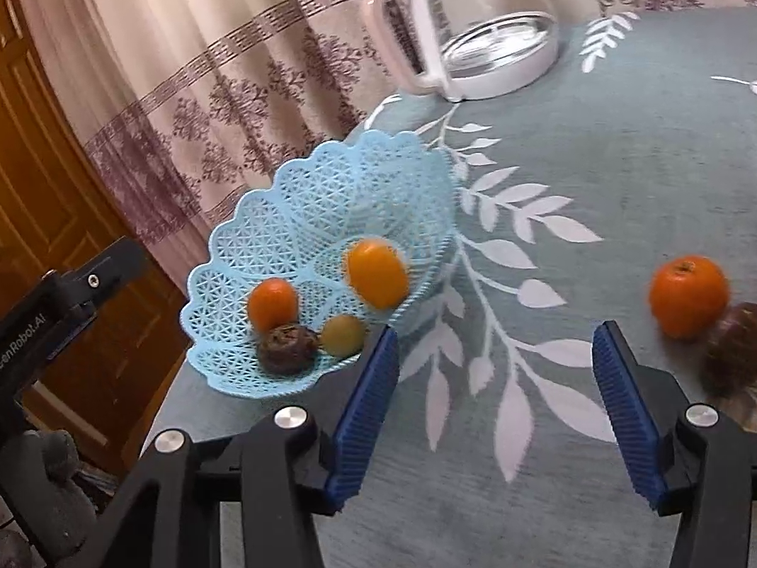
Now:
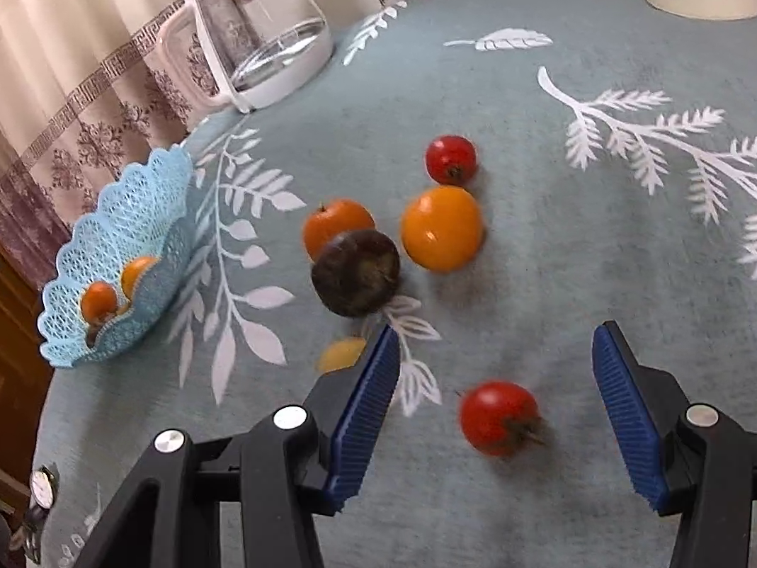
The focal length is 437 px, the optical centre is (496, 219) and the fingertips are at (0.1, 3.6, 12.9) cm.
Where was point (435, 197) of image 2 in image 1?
out of view
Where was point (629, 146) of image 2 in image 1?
out of view
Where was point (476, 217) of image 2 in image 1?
out of view
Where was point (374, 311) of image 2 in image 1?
[735, 390]
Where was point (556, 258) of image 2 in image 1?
out of view
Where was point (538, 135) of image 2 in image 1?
out of view
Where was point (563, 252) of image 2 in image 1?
out of view
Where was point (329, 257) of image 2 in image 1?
[733, 336]
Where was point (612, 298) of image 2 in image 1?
out of view
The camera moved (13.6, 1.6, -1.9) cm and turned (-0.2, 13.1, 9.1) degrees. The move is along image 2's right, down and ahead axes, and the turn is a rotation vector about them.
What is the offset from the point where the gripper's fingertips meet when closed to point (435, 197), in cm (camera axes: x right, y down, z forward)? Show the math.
Match in image 1: out of view, so can't triangulate
Estimated depth ≈ 20.0 cm
Right of the camera = (x - centre x) × depth / focal length = (435 - 496) × 20.0 / 437 = -2.8 cm
Down from the camera = (y - centre y) × depth / focal length = (197 - 219) × 20.0 / 437 = -1.0 cm
From the fingertips = (right, down, depth) - fingertips = (-2.8, -1.0, 20.0) - (0.1, 3.6, 12.9) = (-2.9, -4.6, 7.1) cm
Would the fingertips close on that exact spot? no
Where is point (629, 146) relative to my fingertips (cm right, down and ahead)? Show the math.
Match in image 1: out of view, so can't triangulate
Estimated depth ≈ 22.8 cm
Right of the camera ≈ 7.2 cm
Down from the camera ≈ -4.0 cm
From the fingertips = (right, down, depth) - fingertips = (7.2, -4.0, 22.8) - (0.1, 3.6, 12.9) = (7.1, -7.6, 9.9) cm
Would the fingertips close on that exact spot? no
